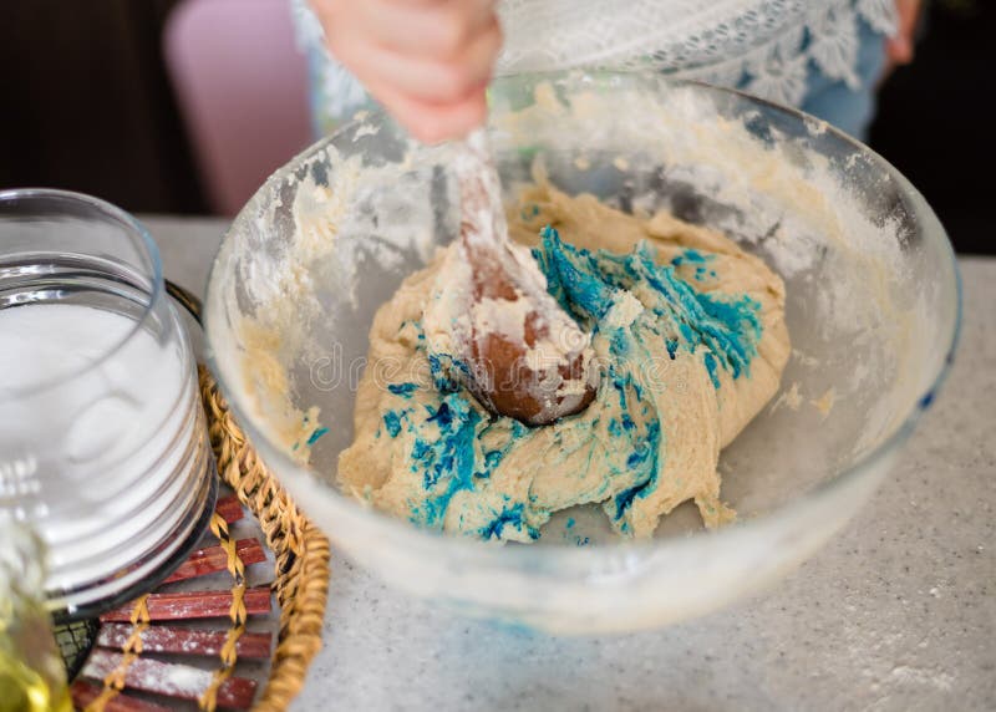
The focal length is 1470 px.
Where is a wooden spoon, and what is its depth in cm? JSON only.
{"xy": [514, 310], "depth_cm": 47.5}
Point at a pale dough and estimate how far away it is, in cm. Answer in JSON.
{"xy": [638, 416], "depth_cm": 48.8}
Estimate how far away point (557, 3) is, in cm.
54.3
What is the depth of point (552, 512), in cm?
48.3
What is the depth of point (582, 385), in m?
0.49
